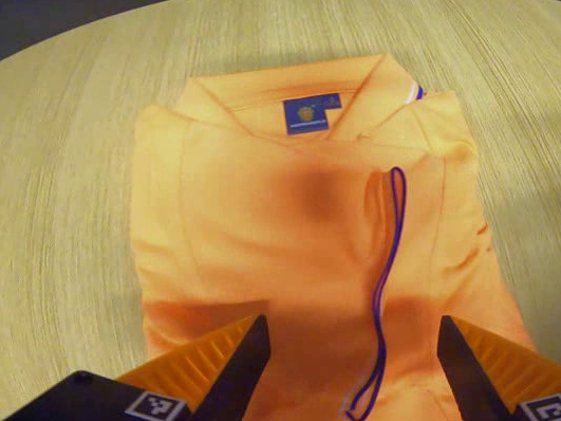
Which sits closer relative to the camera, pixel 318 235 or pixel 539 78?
pixel 318 235

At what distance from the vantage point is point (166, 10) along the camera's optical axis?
310 mm

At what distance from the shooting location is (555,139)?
8.36 inches

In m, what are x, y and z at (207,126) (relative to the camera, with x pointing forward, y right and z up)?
(0.227, -0.053, 0.065)

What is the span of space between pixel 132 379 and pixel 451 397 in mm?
169

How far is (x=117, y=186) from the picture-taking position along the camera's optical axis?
0.245 meters

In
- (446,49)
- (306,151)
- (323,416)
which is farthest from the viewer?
(446,49)

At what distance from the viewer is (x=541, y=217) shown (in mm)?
194

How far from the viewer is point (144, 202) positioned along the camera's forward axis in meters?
0.218

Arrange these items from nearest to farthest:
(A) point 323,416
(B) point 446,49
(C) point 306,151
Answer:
(A) point 323,416 < (C) point 306,151 < (B) point 446,49

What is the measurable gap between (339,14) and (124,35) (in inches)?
9.59

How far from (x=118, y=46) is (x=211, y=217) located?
0.273 metres

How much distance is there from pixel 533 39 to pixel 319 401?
437 millimetres

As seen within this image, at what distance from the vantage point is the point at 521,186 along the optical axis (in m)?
0.204

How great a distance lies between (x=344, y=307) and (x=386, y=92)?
0.173m

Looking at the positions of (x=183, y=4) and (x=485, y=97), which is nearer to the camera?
(x=485, y=97)

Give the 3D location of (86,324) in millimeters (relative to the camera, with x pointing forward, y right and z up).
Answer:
(211, -151, -96)

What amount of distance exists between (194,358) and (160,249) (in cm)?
10.5

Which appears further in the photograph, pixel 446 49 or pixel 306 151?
pixel 446 49

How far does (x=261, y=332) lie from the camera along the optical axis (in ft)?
0.502

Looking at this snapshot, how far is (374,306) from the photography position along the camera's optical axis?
0.175 meters

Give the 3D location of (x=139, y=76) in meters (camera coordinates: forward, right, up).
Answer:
(0.288, -0.144, 0.141)

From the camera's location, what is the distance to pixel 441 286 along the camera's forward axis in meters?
0.174
